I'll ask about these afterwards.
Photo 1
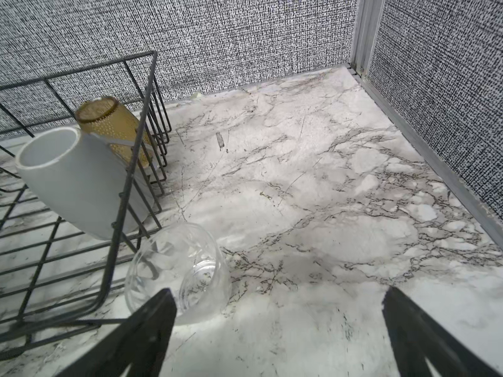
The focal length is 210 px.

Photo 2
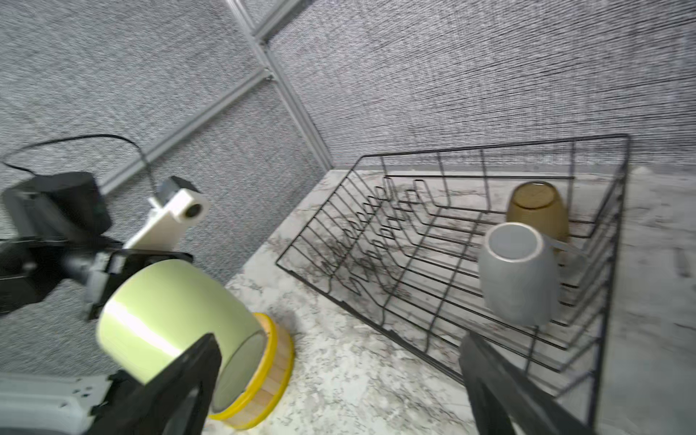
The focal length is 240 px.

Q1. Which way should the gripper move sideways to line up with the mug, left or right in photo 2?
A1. right

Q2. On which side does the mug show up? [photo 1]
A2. left

